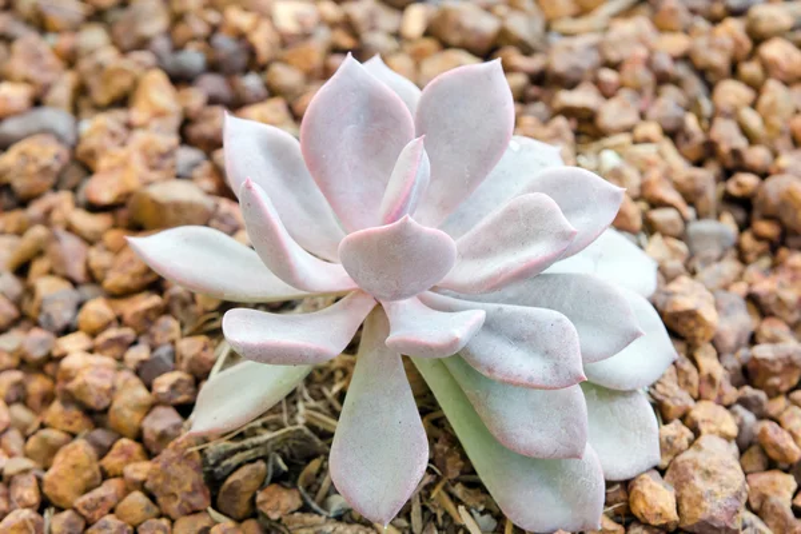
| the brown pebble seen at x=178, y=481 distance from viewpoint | 28.8 cm |
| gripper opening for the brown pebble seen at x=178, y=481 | 1.3 cm |
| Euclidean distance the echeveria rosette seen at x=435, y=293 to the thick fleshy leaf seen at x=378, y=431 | 3.7 cm |
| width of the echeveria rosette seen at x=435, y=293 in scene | 11.8 cm |
